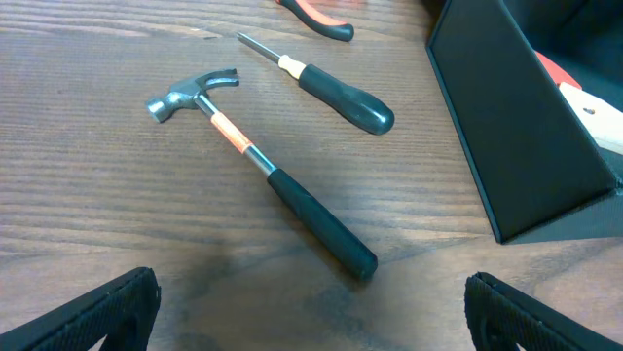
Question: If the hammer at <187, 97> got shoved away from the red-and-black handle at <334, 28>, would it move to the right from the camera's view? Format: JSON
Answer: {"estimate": "no"}

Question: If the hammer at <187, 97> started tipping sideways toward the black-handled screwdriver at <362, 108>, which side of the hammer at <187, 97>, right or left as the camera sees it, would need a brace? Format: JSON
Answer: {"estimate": "right"}

